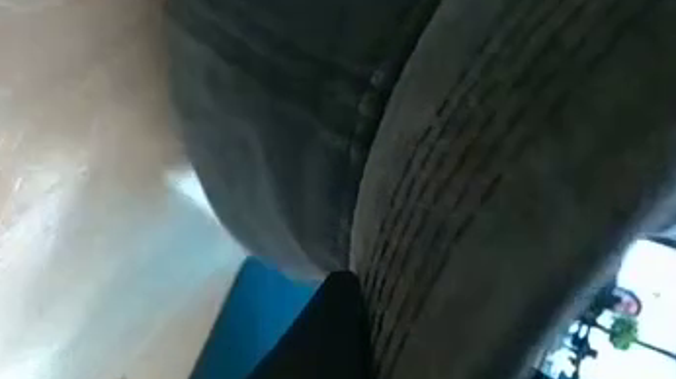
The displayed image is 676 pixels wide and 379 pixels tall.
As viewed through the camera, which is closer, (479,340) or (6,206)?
(479,340)

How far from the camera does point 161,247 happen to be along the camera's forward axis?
0.744 ft

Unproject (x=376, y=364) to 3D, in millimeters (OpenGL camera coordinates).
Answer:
(5, -23, -83)

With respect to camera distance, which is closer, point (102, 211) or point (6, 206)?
point (6, 206)

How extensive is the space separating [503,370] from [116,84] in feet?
0.500

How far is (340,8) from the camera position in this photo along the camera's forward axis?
11.9 cm

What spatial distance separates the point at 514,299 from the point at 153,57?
15.6cm

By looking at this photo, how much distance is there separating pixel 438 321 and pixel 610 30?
3.8 centimetres

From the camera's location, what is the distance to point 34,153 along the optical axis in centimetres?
16.6

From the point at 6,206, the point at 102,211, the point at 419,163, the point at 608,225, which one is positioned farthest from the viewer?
the point at 102,211

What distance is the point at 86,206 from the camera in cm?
18.8

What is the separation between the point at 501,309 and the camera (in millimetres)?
68

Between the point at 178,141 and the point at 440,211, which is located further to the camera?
the point at 178,141

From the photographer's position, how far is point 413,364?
0.257ft

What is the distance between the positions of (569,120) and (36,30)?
0.134 meters

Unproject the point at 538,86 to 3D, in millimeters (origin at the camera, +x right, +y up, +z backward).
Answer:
(24, 12, -76)

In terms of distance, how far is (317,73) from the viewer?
0.124 m

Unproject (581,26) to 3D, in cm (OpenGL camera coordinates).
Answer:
(2.8, 1.9, -7.4)

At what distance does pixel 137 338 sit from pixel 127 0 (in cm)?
12.1

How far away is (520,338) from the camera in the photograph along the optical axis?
0.065 meters

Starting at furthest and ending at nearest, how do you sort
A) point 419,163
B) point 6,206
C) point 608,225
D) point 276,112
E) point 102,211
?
point 102,211, point 6,206, point 276,112, point 419,163, point 608,225

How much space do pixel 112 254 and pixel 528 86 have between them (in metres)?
0.164

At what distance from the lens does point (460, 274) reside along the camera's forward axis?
7.4cm
